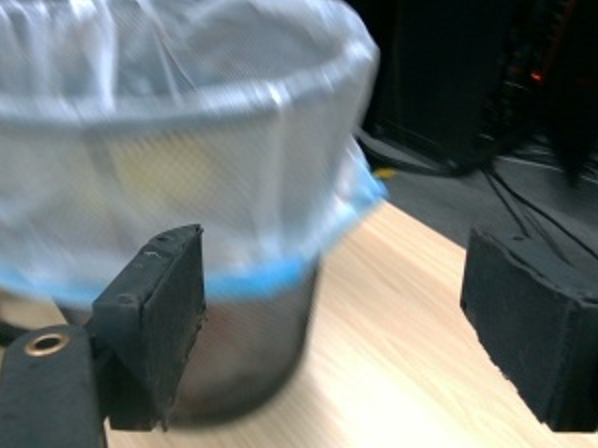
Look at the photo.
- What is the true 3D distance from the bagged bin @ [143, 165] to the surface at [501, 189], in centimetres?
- 178.7 cm
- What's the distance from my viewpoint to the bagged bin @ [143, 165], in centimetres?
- 16.5 cm
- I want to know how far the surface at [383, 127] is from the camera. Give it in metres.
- 1.842 m
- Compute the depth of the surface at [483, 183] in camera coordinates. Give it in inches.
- 69.2 in
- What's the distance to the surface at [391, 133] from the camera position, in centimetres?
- 184.3 cm
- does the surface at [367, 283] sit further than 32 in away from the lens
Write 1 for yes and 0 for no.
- 0
